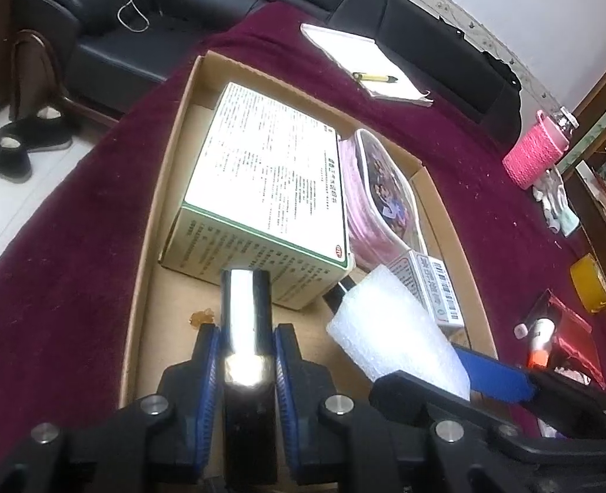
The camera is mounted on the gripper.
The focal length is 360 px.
farther item, the spot at column 82, row 473 vs the spot at column 486, row 390 ... the spot at column 486, row 390
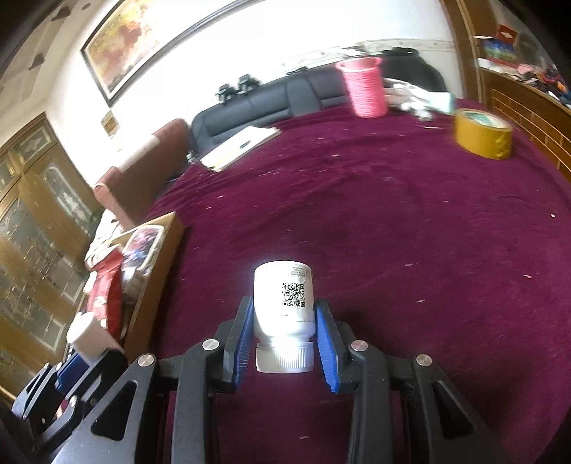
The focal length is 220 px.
farther item, the spot at column 348, row 398 vs the spot at column 206, row 230 ... the spot at column 206, row 230
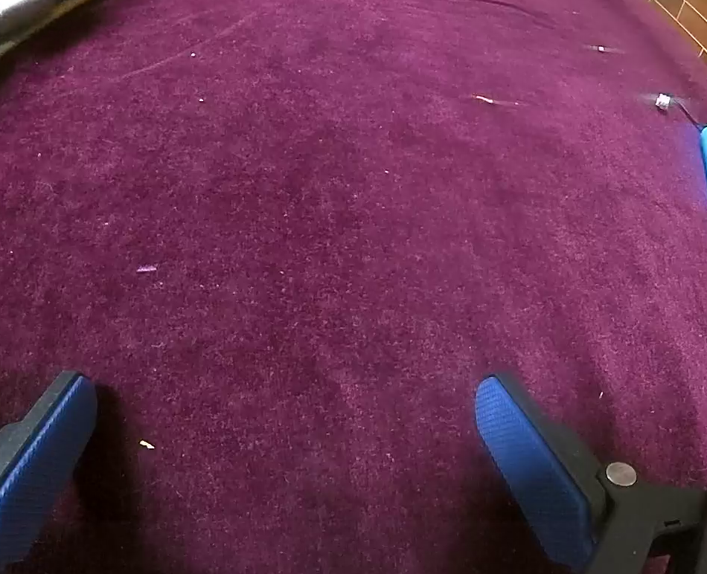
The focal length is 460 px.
farther item, the spot at column 140, row 445 vs the spot at column 408, row 295 ... the spot at column 408, row 295
